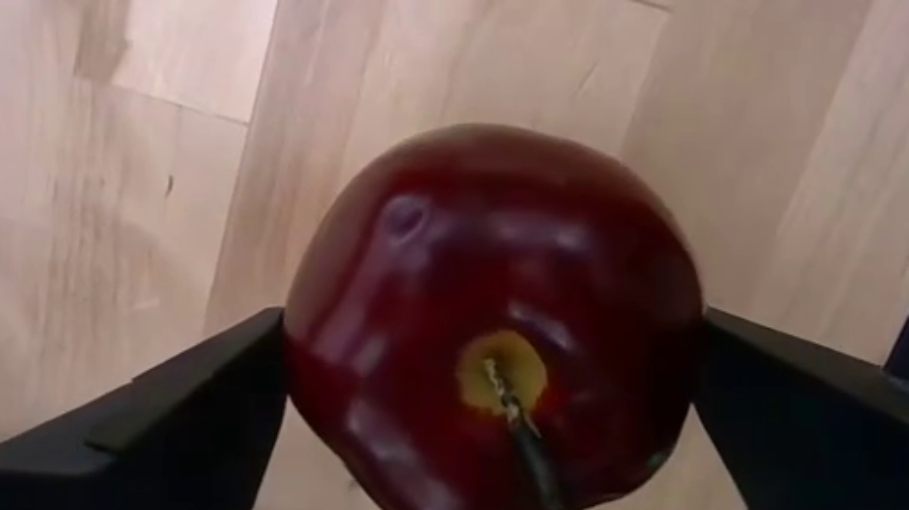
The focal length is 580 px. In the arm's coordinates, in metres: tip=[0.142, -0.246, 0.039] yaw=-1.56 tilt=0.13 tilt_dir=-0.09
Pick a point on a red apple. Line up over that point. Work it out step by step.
Red apple: pixel (491, 328)
Spot straight below the gripper: (480, 335)
Gap right in the image: about -0.002 m
Gap up in the image: about 0.013 m
Image right, in the arm's axes = (cos(yaw), sin(yaw)) = (cos(-1.56), sin(-1.56)) = (0.011, -1.000)
Image up, in the arm's axes = (-sin(yaw), cos(yaw)) = (1.000, 0.011)
Move = gap right * image right + gap up * image up = -0.002 * (0.011, -1.000) + 0.013 * (1.000, 0.011) = (0.013, 0.002) m
Goal = tip + move = (0.142, -0.246) + (0.013, 0.002) = (0.155, -0.244) m
Distance to move = sqrt(0.013^2 + 0.002^2) = 0.013 m
Lined up already (within 0.02 m)? 0.013 < 0.02, so yes
